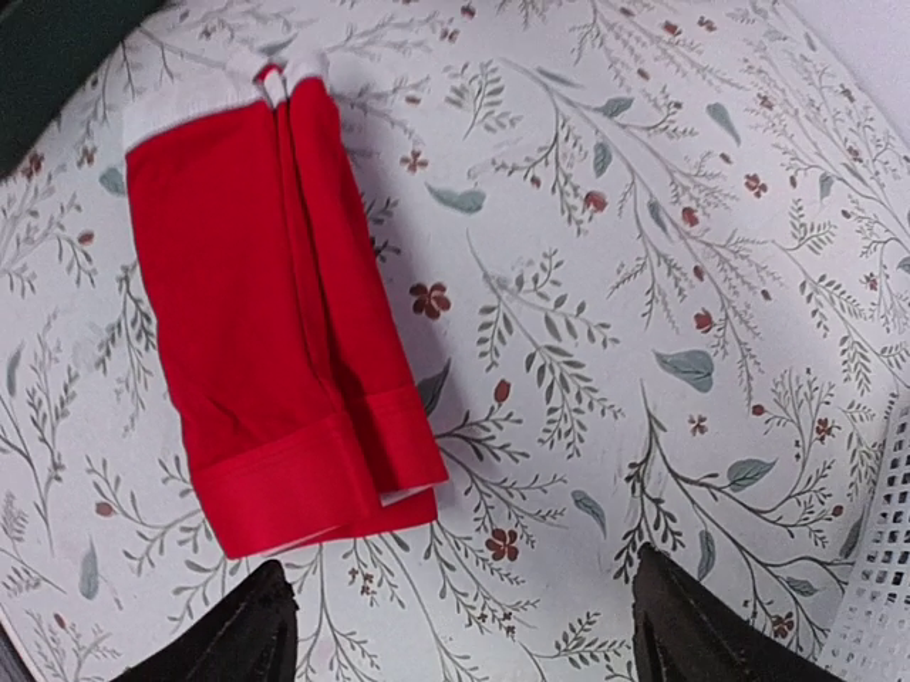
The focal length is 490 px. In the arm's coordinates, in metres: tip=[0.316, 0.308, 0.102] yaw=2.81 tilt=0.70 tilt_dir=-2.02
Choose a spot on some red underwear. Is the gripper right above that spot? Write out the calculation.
Red underwear: pixel (272, 300)
Going straight down, the gripper lands at: (442, 529)
Offset right in the picture ≈ -0.060 m
Offset up in the picture ≈ 0.081 m
Picture right, in the arm's axes = (cos(yaw), sin(yaw)) = (cos(2.81), sin(2.81)) = (-0.946, 0.326)
Picture up, in the arm's axes = (-sin(yaw), cos(yaw)) = (-0.326, -0.946)
Move = offset right × picture right + offset up × picture up = -0.060 × (-0.946, 0.326) + 0.081 × (-0.326, -0.946) = (0.030, -0.096) m
Target = tip + move = (0.316, 0.308) + (0.030, -0.096) = (0.346, 0.212) m
Length of the move = √(0.030² + (-0.096)²) = 0.101 m
Lined up (within 0.02 m)? 0.101 ≥ 0.02, so no
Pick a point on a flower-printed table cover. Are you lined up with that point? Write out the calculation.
Flower-printed table cover: pixel (640, 212)
Going straight down, the gripper lands at: (442, 529)
Offset right in the picture ≈ 0.099 m
Offset up in the picture ≈ 0.140 m
Picture right, in the arm's axes = (cos(yaw), sin(yaw)) = (cos(2.81), sin(2.81)) = (-0.946, 0.326)
Picture up, in the arm's axes = (-sin(yaw), cos(yaw)) = (-0.326, -0.946)
Move = offset right × picture right + offset up × picture up = 0.099 × (-0.946, 0.326) + 0.140 × (-0.326, -0.946) = (-0.139, -0.100) m
Target = tip + move = (0.316, 0.308) + (-0.139, -0.100) = (0.177, 0.208) m
Length of the move = √((-0.139)² + (-0.100)²) = 0.171 m
Lined up (within 0.02 m)? 0.171 ≥ 0.02, so no
